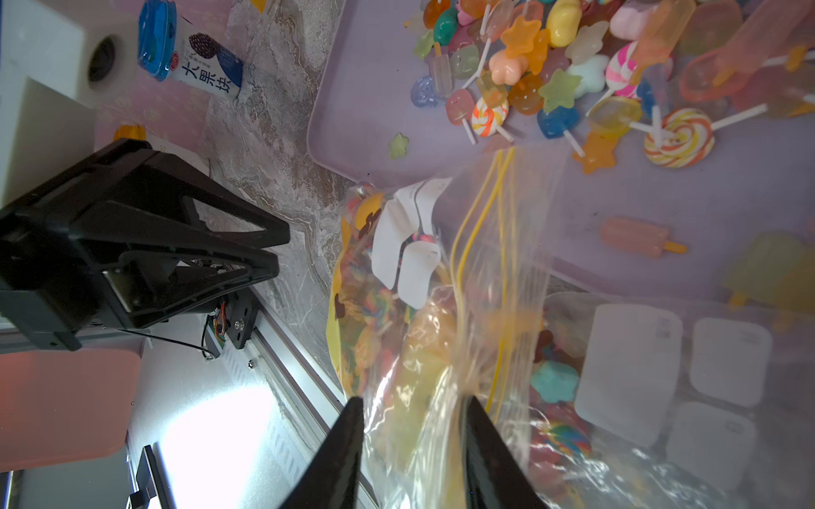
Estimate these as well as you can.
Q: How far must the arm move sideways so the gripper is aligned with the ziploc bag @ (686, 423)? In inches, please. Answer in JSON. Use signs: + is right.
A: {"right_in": 4.1}
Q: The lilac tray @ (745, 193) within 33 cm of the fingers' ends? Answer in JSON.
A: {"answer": true}
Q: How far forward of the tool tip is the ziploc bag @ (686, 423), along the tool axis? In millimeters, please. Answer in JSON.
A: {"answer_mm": 7}
